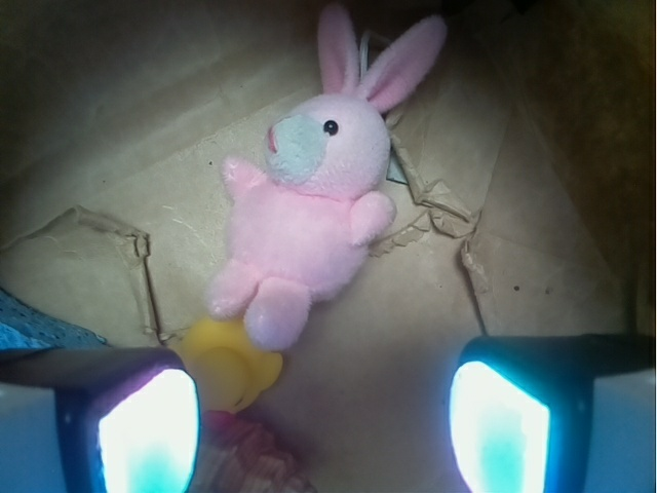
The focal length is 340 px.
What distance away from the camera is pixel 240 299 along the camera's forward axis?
0.094 m

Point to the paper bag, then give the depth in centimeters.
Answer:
[411, 339], 12.1 centimeters

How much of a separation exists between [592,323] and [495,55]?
0.107m

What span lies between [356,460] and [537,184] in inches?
4.79

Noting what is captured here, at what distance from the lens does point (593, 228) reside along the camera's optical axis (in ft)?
0.395

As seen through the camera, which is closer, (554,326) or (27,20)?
(27,20)

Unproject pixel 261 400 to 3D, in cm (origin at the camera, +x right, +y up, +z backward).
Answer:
(-1.8, -5.3, -11.9)

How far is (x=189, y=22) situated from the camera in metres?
0.102

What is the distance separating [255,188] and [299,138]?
21 millimetres

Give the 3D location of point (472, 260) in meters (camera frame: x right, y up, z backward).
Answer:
(0.059, -0.003, -0.122)

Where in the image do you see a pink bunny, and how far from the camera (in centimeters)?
(308, 215), 9.5 centimeters

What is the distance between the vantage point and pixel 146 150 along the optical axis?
118 millimetres

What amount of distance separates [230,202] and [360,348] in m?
0.069

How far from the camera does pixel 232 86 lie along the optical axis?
0.115 meters

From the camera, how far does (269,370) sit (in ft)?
0.346

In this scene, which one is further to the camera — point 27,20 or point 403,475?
point 403,475

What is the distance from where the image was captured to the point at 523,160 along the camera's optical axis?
122 mm

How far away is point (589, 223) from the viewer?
0.121 metres

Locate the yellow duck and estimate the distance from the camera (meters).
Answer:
(235, 361), 0.100 meters
